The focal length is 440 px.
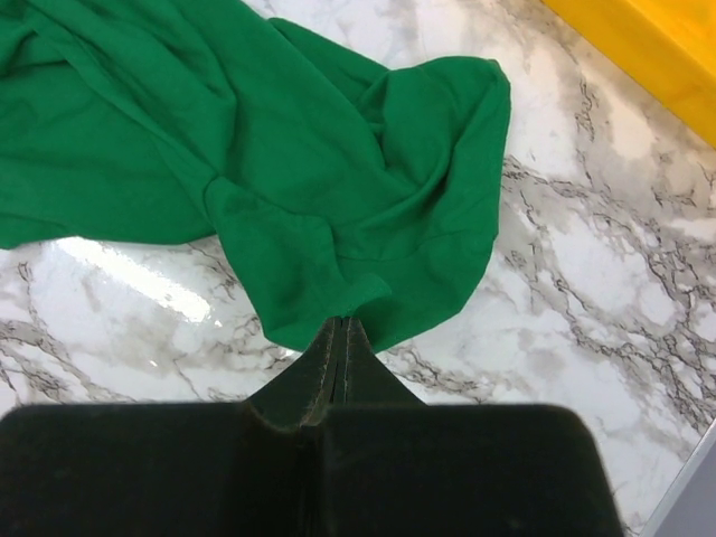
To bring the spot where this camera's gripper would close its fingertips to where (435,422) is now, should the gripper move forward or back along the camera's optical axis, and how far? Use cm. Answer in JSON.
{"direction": "back", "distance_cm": 11.6}

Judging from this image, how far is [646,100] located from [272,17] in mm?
265

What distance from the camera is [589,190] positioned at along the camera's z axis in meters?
0.31

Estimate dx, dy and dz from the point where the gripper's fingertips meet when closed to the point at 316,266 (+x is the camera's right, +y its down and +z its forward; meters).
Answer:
(-0.024, -0.022, 0.146)

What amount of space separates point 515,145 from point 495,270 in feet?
0.29

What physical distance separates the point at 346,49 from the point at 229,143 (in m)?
0.10

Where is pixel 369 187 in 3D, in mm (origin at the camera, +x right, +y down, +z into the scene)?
(6, -55, 292)

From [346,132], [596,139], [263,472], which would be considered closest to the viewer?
[263,472]

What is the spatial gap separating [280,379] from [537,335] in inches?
10.42

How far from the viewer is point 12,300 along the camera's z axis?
0.29 m

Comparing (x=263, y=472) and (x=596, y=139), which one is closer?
(x=263, y=472)

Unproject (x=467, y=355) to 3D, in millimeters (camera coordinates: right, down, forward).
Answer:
(75, 60, 312)

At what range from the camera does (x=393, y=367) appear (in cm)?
31.0

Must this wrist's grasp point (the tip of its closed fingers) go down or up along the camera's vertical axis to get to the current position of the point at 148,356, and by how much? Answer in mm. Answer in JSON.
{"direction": "down", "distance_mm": 39}

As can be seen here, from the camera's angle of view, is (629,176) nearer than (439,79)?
No

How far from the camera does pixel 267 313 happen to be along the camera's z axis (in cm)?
29.3

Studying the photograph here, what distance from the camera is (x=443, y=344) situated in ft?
1.02

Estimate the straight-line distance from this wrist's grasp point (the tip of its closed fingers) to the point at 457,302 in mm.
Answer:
159

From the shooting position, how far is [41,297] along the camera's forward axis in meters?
0.29

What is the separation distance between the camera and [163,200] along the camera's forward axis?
28.4 centimetres

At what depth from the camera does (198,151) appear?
0.28m

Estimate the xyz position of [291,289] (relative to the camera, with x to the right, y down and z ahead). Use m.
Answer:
(-0.047, 0.012, 0.296)

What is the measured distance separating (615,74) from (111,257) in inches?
14.59

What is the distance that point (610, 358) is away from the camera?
12.52 inches

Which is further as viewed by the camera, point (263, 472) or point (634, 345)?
point (634, 345)

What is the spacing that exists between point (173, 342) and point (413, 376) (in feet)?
0.55

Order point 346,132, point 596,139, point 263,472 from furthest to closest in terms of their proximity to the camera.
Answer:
point 596,139, point 346,132, point 263,472
